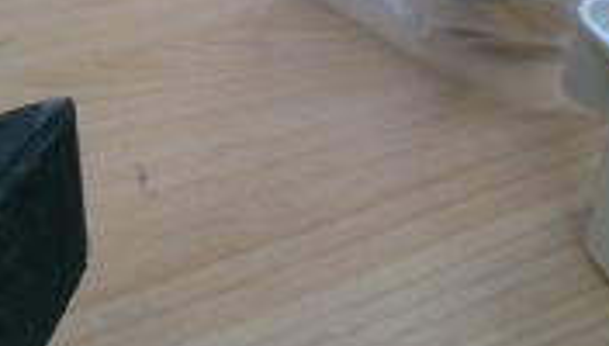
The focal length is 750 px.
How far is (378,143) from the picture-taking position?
263mm

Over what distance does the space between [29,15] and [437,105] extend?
17.4 cm

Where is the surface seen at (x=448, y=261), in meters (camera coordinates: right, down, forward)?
(0.043, 0.026, 0.231)

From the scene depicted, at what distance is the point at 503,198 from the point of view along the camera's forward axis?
0.247 meters

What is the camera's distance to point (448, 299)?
221mm

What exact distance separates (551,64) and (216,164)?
0.122 metres

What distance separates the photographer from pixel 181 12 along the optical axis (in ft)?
1.025

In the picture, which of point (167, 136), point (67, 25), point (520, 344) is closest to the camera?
point (520, 344)

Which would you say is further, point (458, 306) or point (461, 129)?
point (461, 129)

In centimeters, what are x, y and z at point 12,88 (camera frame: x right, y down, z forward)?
(-11.1, -3.2, 27.8)

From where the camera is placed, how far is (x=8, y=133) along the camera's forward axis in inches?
3.36

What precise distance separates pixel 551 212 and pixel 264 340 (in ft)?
0.332

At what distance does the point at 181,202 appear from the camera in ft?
0.799

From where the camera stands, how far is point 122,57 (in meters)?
0.292

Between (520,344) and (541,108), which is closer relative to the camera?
(520,344)

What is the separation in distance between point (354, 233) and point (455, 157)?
4.9 cm

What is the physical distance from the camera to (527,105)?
0.906 ft

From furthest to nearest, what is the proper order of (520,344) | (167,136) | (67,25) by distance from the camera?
(67,25) > (167,136) > (520,344)

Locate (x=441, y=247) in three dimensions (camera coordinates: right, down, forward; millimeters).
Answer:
(42, 22, 234)

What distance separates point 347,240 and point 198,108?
3.06 inches

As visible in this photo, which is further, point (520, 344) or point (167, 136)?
point (167, 136)

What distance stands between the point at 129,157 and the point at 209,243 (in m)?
0.047

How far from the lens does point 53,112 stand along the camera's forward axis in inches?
3.55
